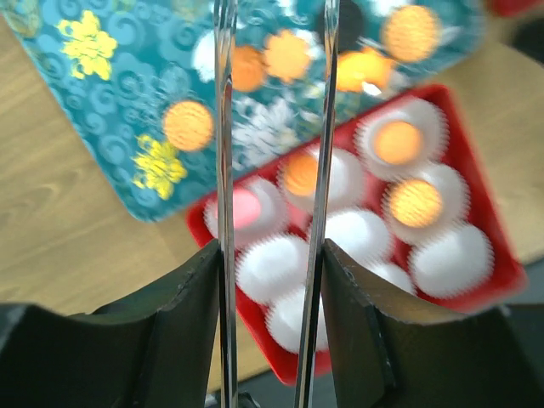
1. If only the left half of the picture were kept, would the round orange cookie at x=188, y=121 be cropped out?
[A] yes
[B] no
B
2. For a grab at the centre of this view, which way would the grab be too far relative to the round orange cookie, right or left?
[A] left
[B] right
B
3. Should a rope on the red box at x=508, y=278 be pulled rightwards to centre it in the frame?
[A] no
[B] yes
A
